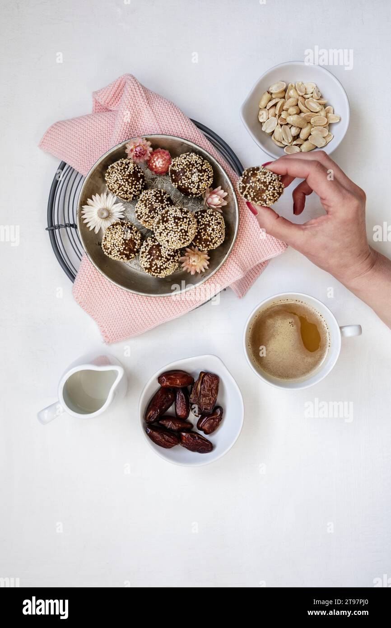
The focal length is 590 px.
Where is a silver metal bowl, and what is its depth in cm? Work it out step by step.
Position in the image: (132, 268)
Endpoints: (116, 284), (202, 149)
Apparent size = √((202 - 116)² + (284 - 149)²) = 160 px
Actual size ≈ 16.3 cm
Depth = focal length · actual size / apparent size = 590 · 16.3 / 160 = 60.1 cm
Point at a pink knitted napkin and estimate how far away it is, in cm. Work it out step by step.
Position in the image: (83, 153)
Endpoints: (107, 87), (183, 313)
Apparent size = √((183 - 107)² + (313 - 87)²) = 238 px
Actual size ≈ 24.5 cm
Depth = focal length · actual size / apparent size = 590 · 24.5 / 238 = 60.7 cm
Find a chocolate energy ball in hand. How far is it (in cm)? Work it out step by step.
Position in the image: (260, 186)
Endpoints: (239, 179), (281, 193)
Apparent size = √((281 - 239)² + (193 - 179)²) = 44 px
Actual size ≈ 4.2 cm
Depth = focal length · actual size / apparent size = 590 · 4.2 / 44 = 56.3 cm
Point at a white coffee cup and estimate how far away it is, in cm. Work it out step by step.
Position in the image: (329, 355)
Endpoints: (249, 362), (358, 325)
Apparent size = √((358 - 249)² + (362 - 325)²) = 115 px
Actual size ≈ 11.7 cm
Depth = focal length · actual size / apparent size = 590 · 11.7 / 115 = 60.0 cm
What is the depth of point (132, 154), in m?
0.590
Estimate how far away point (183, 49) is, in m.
0.639
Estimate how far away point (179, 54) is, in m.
0.639
